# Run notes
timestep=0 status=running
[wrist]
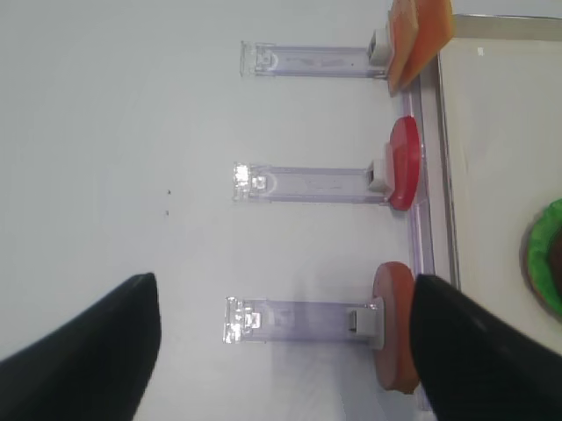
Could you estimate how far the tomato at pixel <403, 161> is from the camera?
35.1 centimetres.
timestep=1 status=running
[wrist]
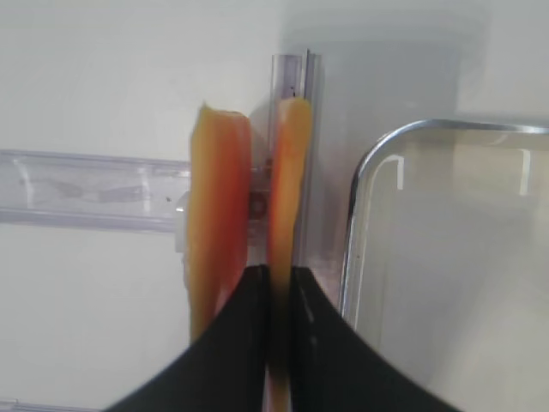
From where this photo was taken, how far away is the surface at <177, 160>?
Estimated at 19.6 centimetres.
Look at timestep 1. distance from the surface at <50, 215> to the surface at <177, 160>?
They're about 6.9 centimetres apart.
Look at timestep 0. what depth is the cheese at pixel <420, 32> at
It's about 38.7 centimetres away.
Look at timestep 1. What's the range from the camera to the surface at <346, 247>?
About 19.8 centimetres.
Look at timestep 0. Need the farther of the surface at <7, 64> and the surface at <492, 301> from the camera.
My answer is the surface at <7, 64>.
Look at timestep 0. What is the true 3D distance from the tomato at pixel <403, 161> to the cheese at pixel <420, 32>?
It's about 12.6 centimetres.
